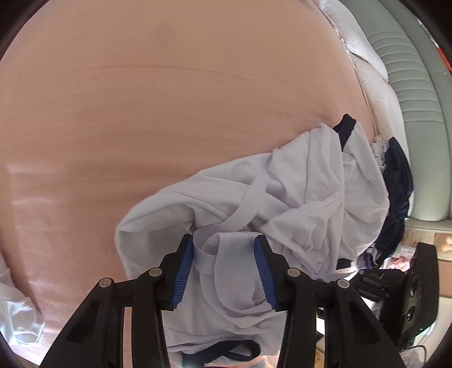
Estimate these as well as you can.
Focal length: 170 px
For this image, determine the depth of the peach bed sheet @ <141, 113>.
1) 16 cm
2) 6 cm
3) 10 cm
1
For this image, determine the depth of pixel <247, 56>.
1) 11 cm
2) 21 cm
2
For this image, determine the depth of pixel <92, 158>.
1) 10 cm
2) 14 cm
2
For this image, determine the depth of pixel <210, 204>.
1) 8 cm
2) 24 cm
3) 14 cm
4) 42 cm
3
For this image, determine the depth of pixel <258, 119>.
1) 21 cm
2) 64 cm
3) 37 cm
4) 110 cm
1
